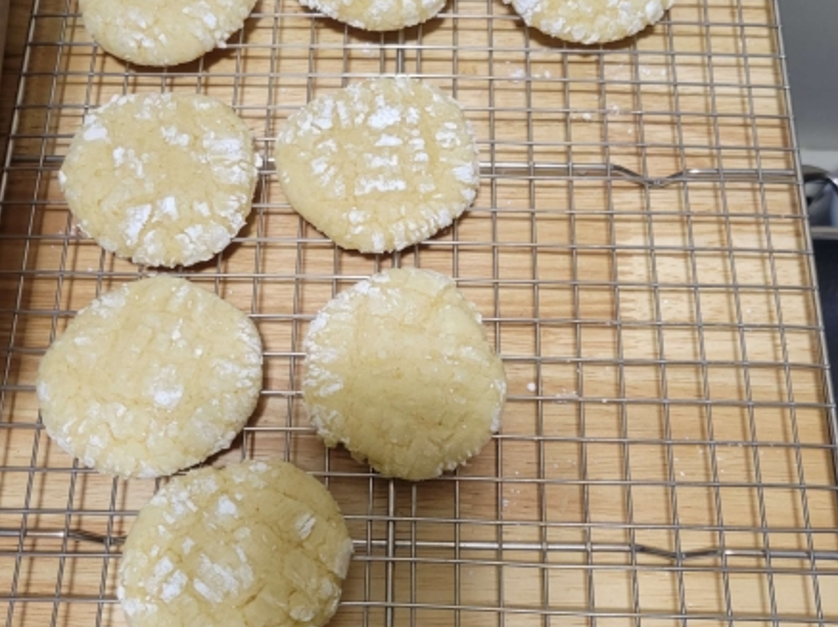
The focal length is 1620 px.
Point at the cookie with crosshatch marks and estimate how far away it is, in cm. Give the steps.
Position in the image: (150, 378)
Edge pixels: (43, 420), (257, 336)
Size in pixels = sqrt((257 - 43)**2 + (420 - 336)**2) = 230 px
Physical size ~ 7.8 cm
Distance = focal length * physical size / size in pixels = 1620 * 7.8 / 230 = 54.9 cm
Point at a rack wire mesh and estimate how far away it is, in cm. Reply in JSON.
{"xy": [549, 254], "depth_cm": 58.8}
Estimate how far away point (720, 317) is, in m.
0.572
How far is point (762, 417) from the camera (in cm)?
55.8
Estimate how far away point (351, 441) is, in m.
0.541
